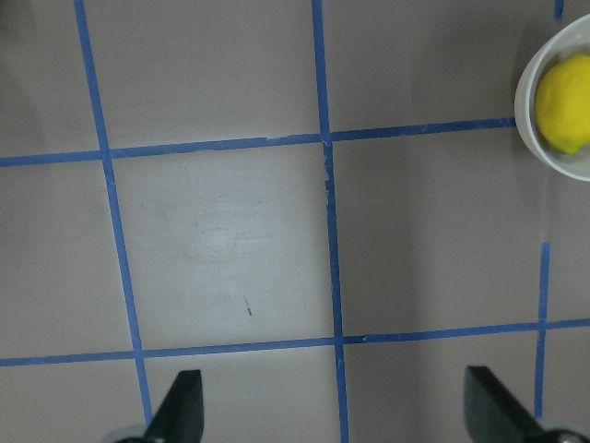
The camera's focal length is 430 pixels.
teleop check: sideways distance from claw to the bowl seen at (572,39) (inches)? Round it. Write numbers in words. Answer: Ten inches to the right.
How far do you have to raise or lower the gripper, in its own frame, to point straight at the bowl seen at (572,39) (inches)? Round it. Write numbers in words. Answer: Eight inches up.
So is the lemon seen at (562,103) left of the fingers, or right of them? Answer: Right.
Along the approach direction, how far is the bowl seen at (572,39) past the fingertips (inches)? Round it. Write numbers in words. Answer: Eleven inches.
